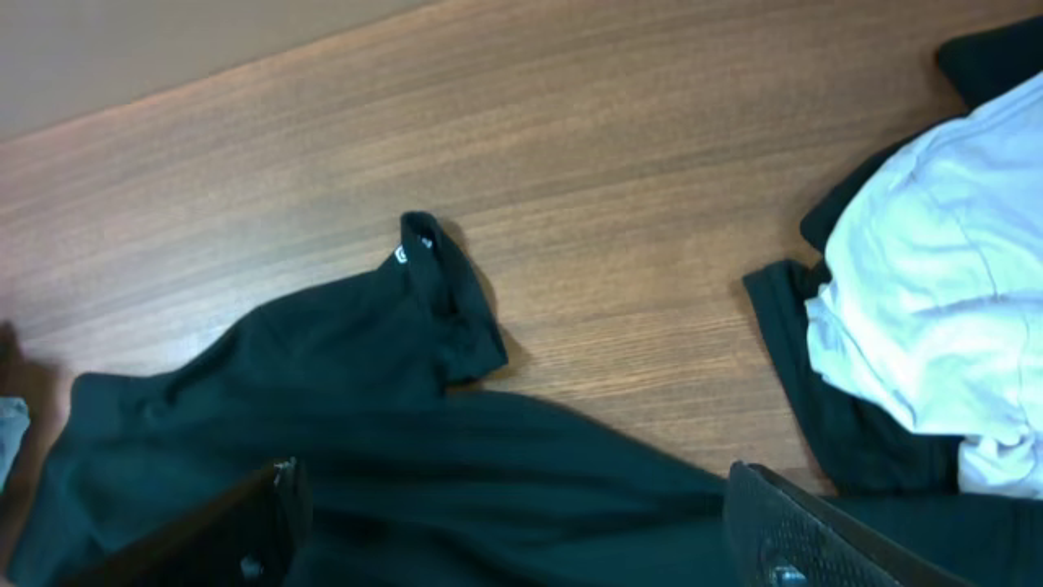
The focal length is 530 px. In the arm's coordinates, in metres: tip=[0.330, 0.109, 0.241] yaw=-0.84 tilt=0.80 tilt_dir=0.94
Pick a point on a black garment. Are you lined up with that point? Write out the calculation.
Black garment: at (877, 459)
Where the gripper would land if lowered straight down: (605, 483)
Error right in the picture ≈ 0.152 m
Error up in the picture ≈ 0.012 m
Picture right, in the arm's axes = (cos(yaw), sin(yaw)) = (cos(-0.84), sin(-0.84)) = (0.667, -0.745)
Picture up, in the arm's axes = (-sin(yaw), cos(yaw)) = (0.745, 0.667)
Move = error right · picture right + error up · picture up = 0.152 · (0.667, -0.745) + 0.012 · (0.745, 0.667) = (0.110, -0.105) m
New position = tip + move = (0.330, 0.109) + (0.110, -0.105) = (0.440, 0.004) m
Distance to move = √(0.110² + (-0.105)²) = 0.152 m
Lined up (within 0.02 m)? 0.152 ≥ 0.02, so no
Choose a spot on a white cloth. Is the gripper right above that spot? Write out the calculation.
White cloth: at (924, 328)
Where the gripper would land if lowered straight down: (605, 483)
Error right in the picture ≈ 0.178 m
Error up in the picture ≈ 0.078 m
Picture right, in the arm's axes = (cos(yaw), sin(yaw)) = (cos(-0.84), sin(-0.84)) = (0.667, -0.745)
Picture up, in the arm's axes = (-sin(yaw), cos(yaw)) = (0.745, 0.667)
Move = error right · picture right + error up · picture up = 0.178 · (0.667, -0.745) + 0.078 · (0.745, 0.667) = (0.177, -0.081) m
New position = tip + move = (0.330, 0.109) + (0.177, -0.081) = (0.507, 0.028) m
Distance to move = √(0.177² + (-0.081)²) = 0.195 m
Lined up (within 0.02 m)? 0.195 ≥ 0.02, so no
